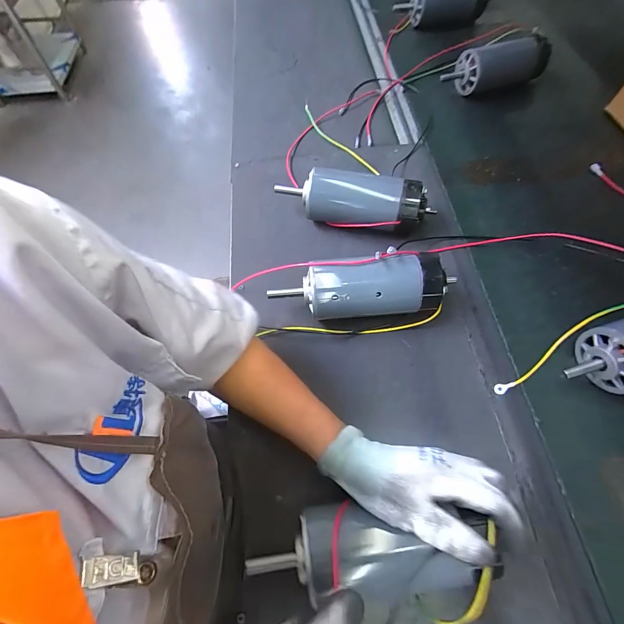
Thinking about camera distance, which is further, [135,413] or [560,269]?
[560,269]

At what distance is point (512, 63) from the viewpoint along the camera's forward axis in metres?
0.637

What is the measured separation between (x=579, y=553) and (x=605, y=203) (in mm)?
499

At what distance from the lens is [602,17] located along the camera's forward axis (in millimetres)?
733

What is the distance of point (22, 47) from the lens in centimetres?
178.0

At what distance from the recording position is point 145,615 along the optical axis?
0.182 meters

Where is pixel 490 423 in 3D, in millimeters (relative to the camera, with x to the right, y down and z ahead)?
(199, 124, 384)

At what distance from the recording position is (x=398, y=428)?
395mm

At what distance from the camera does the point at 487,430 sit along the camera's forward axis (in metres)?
0.381

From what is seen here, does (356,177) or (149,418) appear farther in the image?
(356,177)

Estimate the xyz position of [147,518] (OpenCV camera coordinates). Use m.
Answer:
(-0.085, 0.106, 0.177)

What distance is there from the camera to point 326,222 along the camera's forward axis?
510mm

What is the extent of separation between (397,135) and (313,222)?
247 mm

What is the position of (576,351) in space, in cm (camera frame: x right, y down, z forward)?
(31.1, 4.7, 40.5)

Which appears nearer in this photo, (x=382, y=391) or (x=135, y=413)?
(x=135, y=413)

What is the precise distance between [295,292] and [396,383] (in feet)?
0.542

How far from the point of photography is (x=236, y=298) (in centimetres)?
35.6

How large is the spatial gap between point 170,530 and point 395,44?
999mm

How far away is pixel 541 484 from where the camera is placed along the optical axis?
1.158 feet

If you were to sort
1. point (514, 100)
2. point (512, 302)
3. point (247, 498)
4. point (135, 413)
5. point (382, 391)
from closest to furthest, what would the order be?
1. point (135, 413)
2. point (247, 498)
3. point (382, 391)
4. point (512, 302)
5. point (514, 100)

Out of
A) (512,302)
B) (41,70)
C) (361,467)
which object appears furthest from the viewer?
(41,70)

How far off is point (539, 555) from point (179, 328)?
38.1 centimetres

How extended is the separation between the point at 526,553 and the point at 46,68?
2721mm
